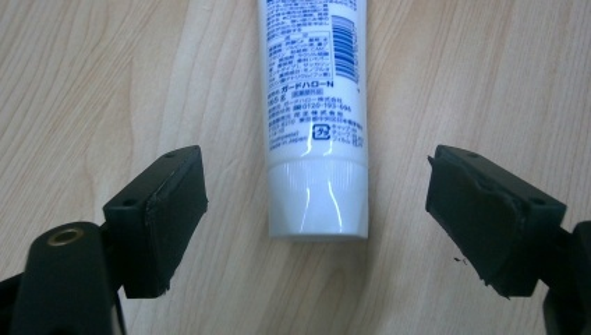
Question: What's the camera depth reading for the spot at (545, 71), in millimeters?
Answer: 146

Question: Tell me the distance from the viewpoint to the spot at (206, 233). (in millimeters)
Answer: 137

Question: How far apart are the spot at (361, 88) and the spot at (206, 233) in real space, point to point, in millimeters?
Answer: 94

Question: the camera and the spot at (420, 233) less than 80 millimeters apart?
Answer: no

Question: What's the camera's distance to the spot at (361, 88), in millimeters?
Answer: 130

Question: Work out how far the spot at (389, 201) is from the camera's viewpoint. (in millimeters)
Answer: 138

Question: How far off is the spot at (301, 242) from whoever took this picture, in millimeters?
Answer: 134

